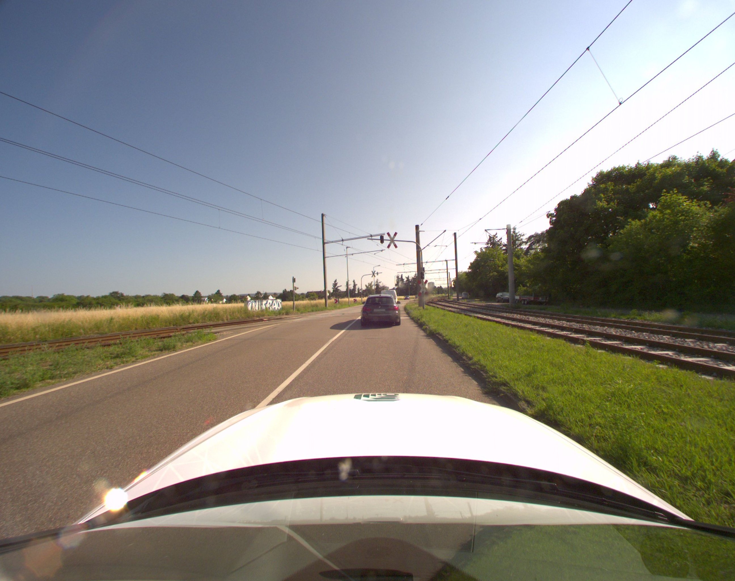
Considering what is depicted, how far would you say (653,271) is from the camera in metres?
17.2

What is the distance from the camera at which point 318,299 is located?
33.8 m

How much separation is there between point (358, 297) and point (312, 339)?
1758 inches

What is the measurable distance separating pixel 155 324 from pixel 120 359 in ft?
32.6

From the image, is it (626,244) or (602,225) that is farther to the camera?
(602,225)

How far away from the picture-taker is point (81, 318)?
43.1ft

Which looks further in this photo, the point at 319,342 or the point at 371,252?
the point at 371,252

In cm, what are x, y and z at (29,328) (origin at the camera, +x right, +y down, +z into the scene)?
(-1358, 155, 1087)

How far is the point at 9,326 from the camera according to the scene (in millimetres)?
10470

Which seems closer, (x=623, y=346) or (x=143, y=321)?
(x=623, y=346)

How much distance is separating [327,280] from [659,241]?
26.8m

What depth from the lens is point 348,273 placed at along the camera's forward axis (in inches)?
1623

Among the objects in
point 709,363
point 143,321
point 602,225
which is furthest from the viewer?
point 602,225

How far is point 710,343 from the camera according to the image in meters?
6.57

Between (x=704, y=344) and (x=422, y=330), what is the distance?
7393 mm

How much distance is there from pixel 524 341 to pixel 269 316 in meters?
19.4

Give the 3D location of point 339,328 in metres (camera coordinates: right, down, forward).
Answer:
(-1.44, 1.72, 11.92)

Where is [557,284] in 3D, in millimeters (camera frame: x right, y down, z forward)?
(17954, -401, 26701)

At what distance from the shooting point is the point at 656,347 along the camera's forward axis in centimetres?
661

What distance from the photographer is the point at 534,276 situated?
30476mm

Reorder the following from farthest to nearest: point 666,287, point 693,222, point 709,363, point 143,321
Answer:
point 666,287, point 693,222, point 143,321, point 709,363

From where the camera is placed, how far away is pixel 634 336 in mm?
7969

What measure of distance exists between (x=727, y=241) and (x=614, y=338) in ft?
51.3
